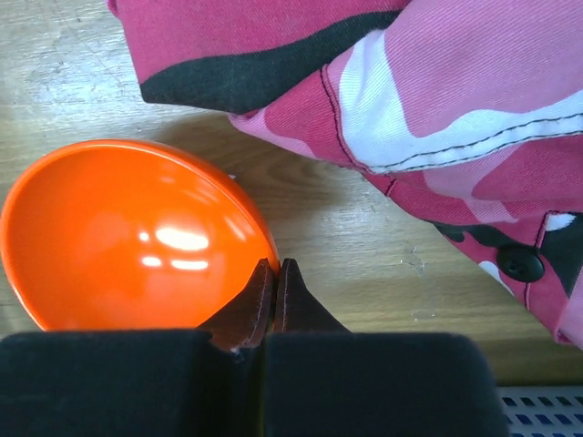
The orange bowl at (127, 237) closer than 30 centimeters to the lens? (yes/no) Answer: Yes.
Need depth of the spot at (337, 137) from the camera. Give it in cm. Tell me briefly. Answer: About 10.9 centimeters from the camera.
Estimate the distance between the camera and the spot at (401, 209). Give it in cm. Tell me briefly. Answer: Depth: 18.2 centimeters.
At what distance from the camera does the spot at (180, 144) appear, in cm? Tell me briefly. Answer: Roughly 17.4 centimeters from the viewpoint.
